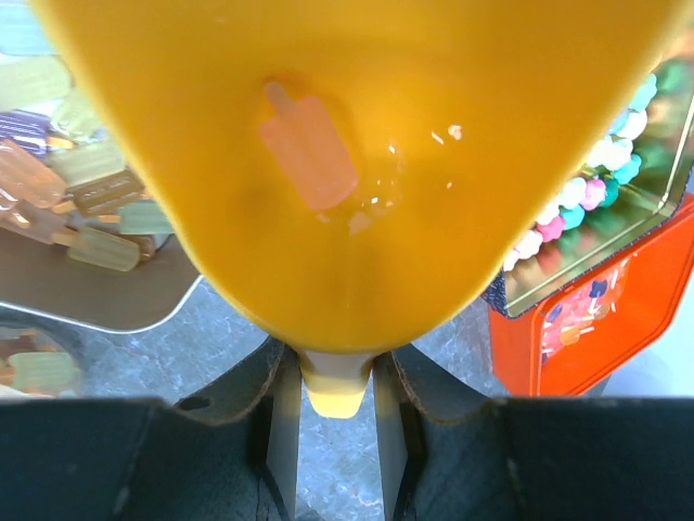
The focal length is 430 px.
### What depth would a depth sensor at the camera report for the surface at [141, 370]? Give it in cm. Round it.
approximately 25 centimeters

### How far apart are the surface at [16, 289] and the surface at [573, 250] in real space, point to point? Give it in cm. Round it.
approximately 35 centimeters

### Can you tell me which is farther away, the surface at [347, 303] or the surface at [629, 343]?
the surface at [629, 343]

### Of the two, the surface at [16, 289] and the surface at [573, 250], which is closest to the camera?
the surface at [16, 289]

